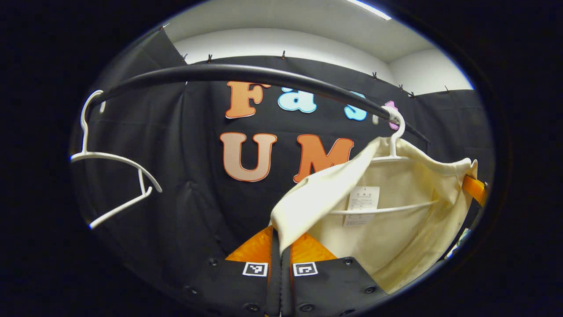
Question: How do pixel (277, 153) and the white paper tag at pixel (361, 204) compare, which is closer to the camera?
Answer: the white paper tag at pixel (361, 204)

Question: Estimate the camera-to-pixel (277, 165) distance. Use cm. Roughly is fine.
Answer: 77 cm

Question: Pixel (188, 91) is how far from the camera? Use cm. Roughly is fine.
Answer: 68 cm

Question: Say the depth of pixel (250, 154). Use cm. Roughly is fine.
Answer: 76 cm

